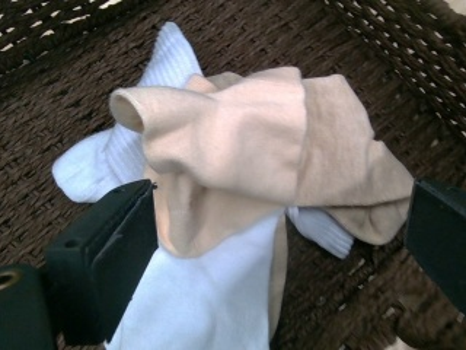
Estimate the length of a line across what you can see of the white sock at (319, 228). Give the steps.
Real size: about 1.8 cm
Endpoints: (312, 240), (328, 215)
Apparent size = sqrt((328 - 312)^2 + (240 - 215)^2) = 30 px
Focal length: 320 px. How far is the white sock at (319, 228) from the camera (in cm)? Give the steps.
Depth = focal length * real size / apparent size = 320 * 1.8 / 30 = 19.2 cm
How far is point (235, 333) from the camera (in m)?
0.169
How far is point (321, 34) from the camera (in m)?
0.239
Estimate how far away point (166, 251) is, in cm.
17.5
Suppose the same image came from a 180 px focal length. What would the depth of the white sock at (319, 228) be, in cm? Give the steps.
Depth = focal length * real size / apparent size = 180 * 1.8 / 30 = 10.8 cm
